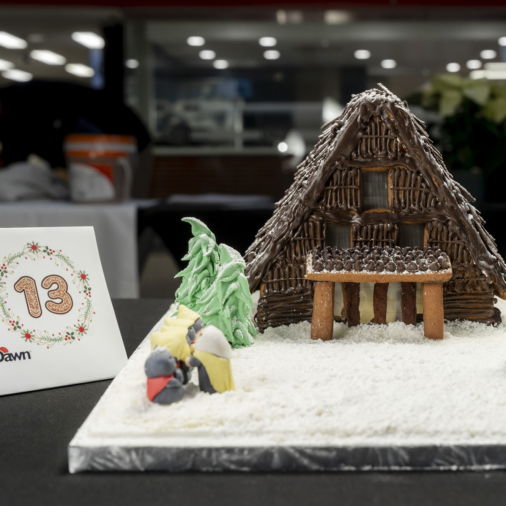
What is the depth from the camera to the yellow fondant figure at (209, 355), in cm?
77.3
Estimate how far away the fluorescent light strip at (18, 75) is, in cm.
394.9
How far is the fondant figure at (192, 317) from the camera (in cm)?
93.2
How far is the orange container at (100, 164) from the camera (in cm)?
217.0
